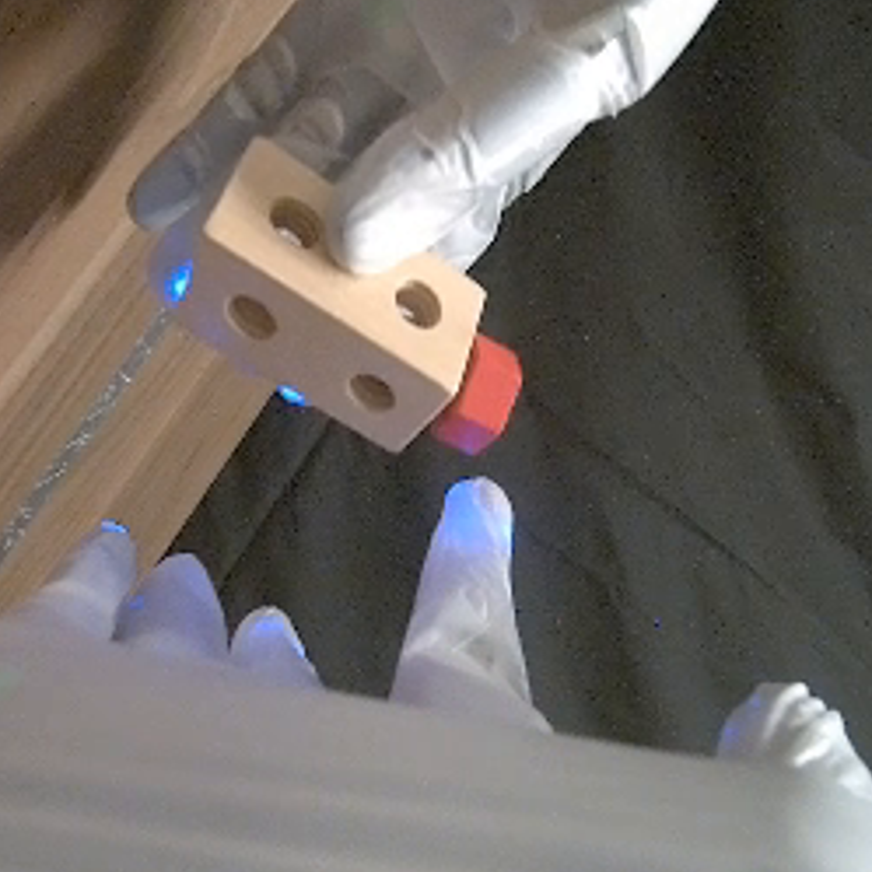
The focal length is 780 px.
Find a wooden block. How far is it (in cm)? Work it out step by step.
Position in the image: (379, 330)
Edges: (208, 221), (457, 391)
Span in pixels = sqrt((457 - 208)^2 + (391 - 221)^2) = 301 px
Physical span: about 6.4 cm
Depth = focal length * physical span / span in pixels = 780 * 6.4 / 301 = 16.6 cm
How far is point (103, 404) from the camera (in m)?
0.381
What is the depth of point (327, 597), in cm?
64.1
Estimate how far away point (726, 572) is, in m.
0.702
